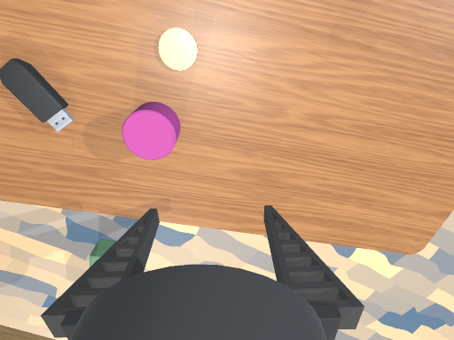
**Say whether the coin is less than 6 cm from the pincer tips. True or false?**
False

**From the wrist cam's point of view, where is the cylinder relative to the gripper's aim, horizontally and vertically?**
3.5 cm left and 4.7 cm up

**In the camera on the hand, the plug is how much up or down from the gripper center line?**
6.6 cm up

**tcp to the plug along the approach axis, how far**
3.4 cm

